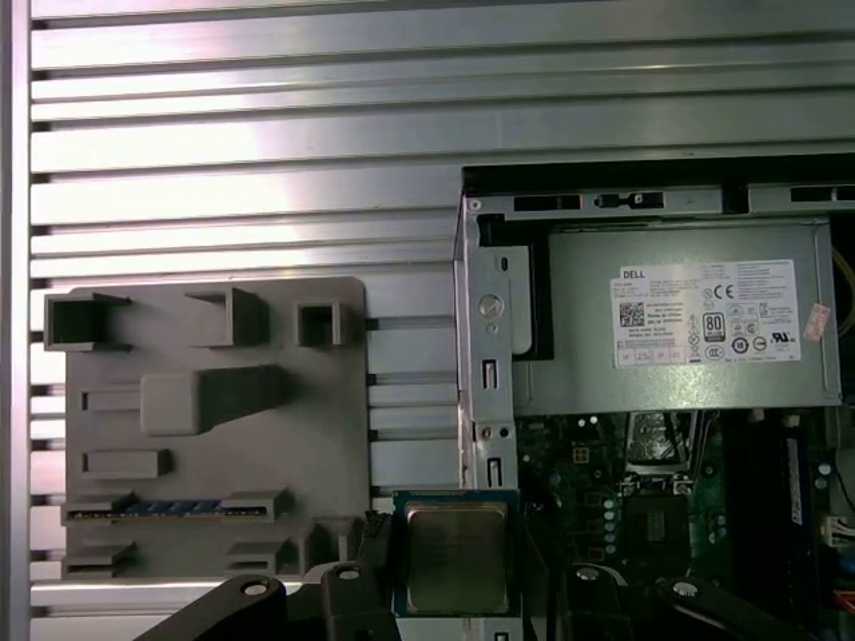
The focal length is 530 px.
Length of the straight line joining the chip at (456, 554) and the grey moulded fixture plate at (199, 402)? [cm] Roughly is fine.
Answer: 15
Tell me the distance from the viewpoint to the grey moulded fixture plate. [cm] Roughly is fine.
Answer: 24
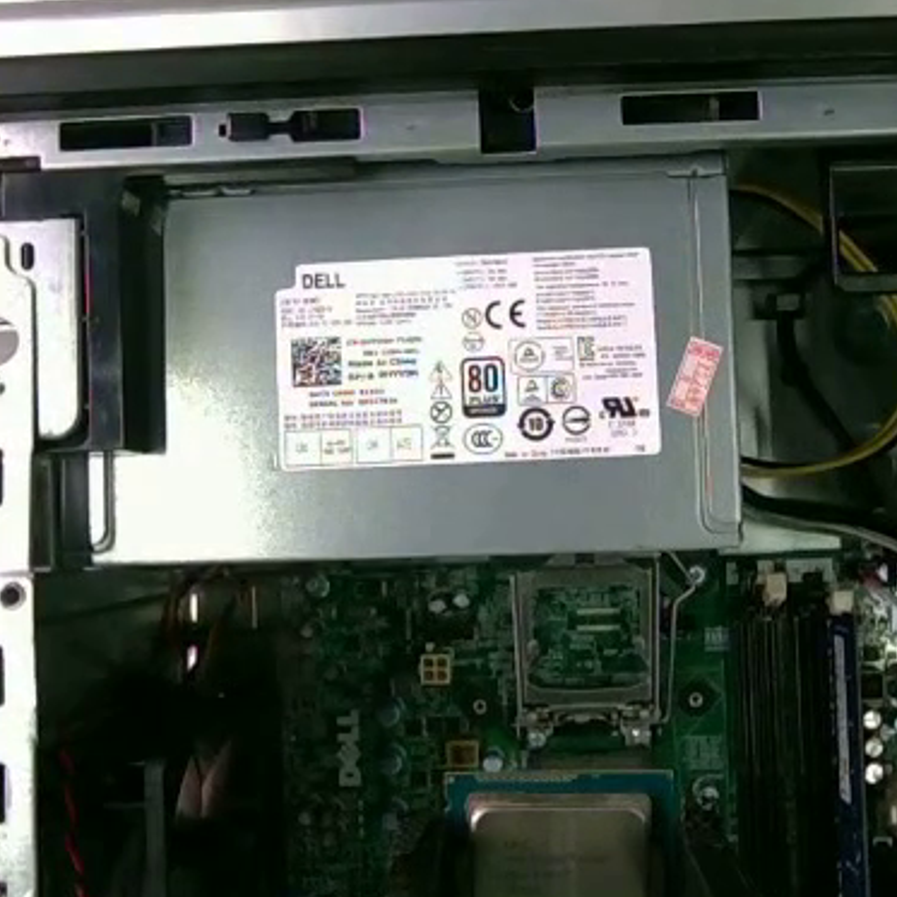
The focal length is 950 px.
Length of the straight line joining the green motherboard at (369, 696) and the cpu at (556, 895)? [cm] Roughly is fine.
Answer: 19
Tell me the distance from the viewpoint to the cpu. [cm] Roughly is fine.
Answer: 15
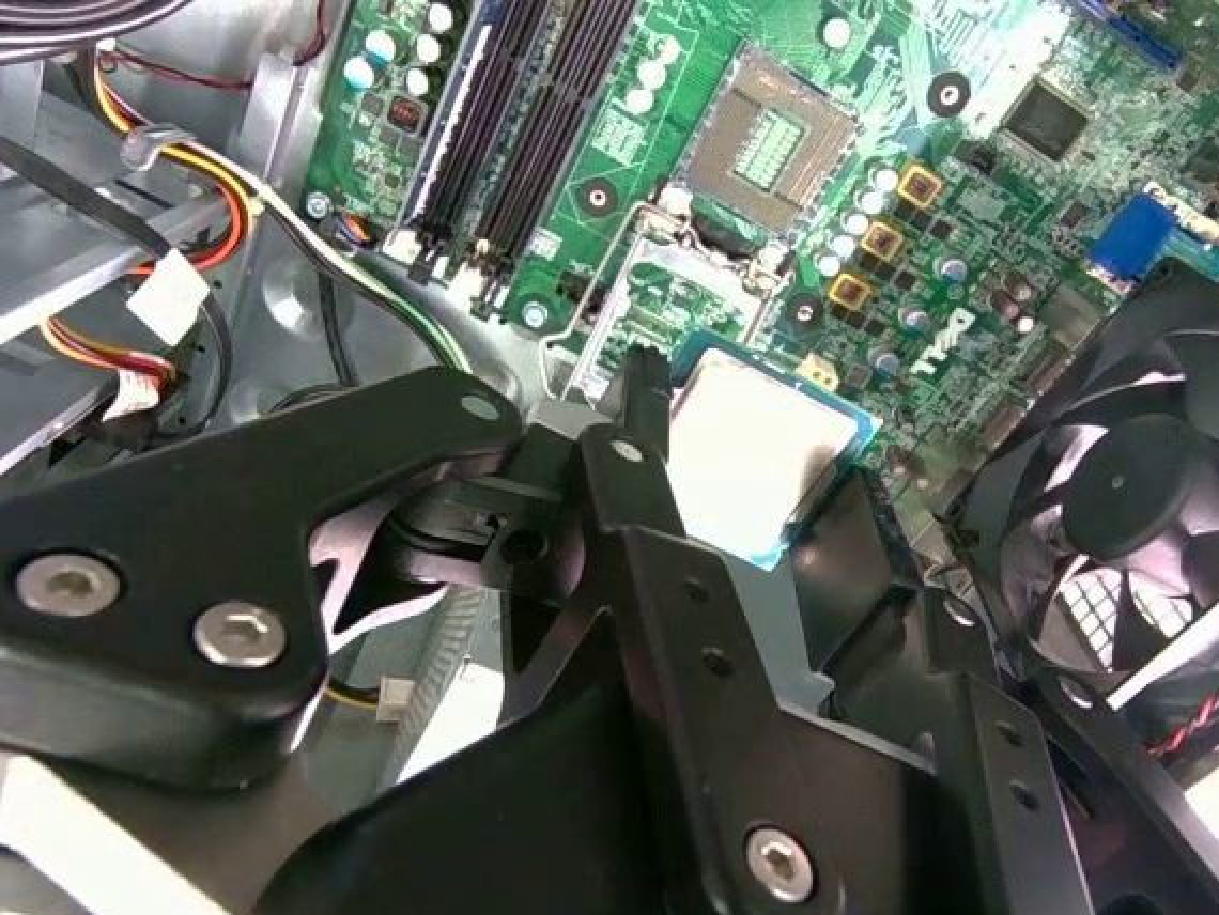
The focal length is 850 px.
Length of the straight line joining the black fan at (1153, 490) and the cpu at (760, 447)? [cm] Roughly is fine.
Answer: 10
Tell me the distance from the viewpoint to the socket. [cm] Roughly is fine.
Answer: 24
